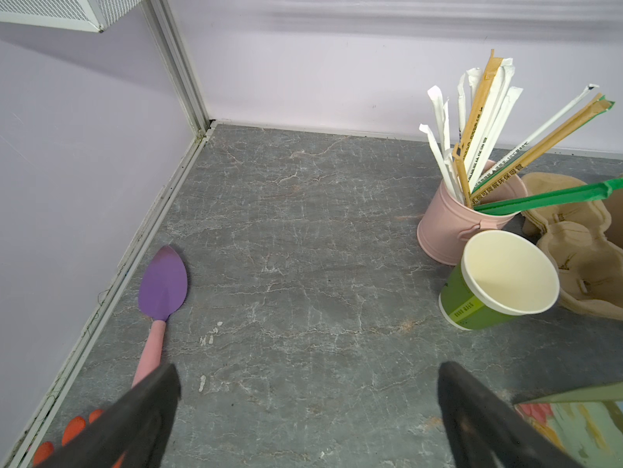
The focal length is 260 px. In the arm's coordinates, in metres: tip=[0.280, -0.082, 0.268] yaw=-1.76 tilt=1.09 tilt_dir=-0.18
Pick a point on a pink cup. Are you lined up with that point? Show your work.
Pink cup: at (449, 227)
Where the gripper would land if lowered vertically: (305, 417)
Offset right in the picture ≈ 0.194 m
Offset up in the picture ≈ 0.188 m
Picture right, in the arm's axes = (cos(yaw), sin(yaw)) = (cos(-1.76), sin(-1.76)) = (-0.188, -0.982)
Picture up, in the arm's axes = (-sin(yaw), cos(yaw)) = (0.982, -0.188)
Move = offset right × picture right + offset up × picture up = 0.194 × (-0.188, -0.982) + 0.188 × (0.982, -0.188) = (0.148, -0.226) m
Target = tip + move = (0.280, -0.082) + (0.148, -0.226) = (0.428, -0.308) m
Distance to move = √(0.148² + (-0.226)²) = 0.270 m
Lined up (within 0.02 m)? 0.270 ≥ 0.02, so no
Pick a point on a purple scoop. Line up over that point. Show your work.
Purple scoop: at (162, 284)
Where the gripper would land if lowered vertically: (305, 417)
Offset right in the picture ≈ -0.212 m
Offset up in the picture ≈ 0.159 m
Picture right, in the arm's axes = (cos(yaw), sin(yaw)) = (cos(-1.76), sin(-1.76)) = (-0.188, -0.982)
Picture up, in the arm's axes = (-sin(yaw), cos(yaw)) = (0.982, -0.188)
Move = offset right × picture right + offset up × picture up = -0.212 × (-0.188, -0.982) + 0.159 × (0.982, -0.188) = (0.196, 0.178) m
Target = tip + move = (0.280, -0.082) + (0.196, 0.178) = (0.476, 0.096) m
Distance to move = √(0.196² + 0.178²) = 0.265 m
Lined up before moving (within 0.02 m)? 0.265 ≥ 0.02, so no
